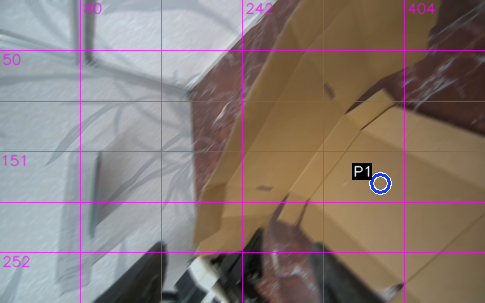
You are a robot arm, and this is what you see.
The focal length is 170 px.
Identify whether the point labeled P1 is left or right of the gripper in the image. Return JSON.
{"result": "right"}
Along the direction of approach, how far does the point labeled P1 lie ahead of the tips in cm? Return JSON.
{"result_cm": 15.2}
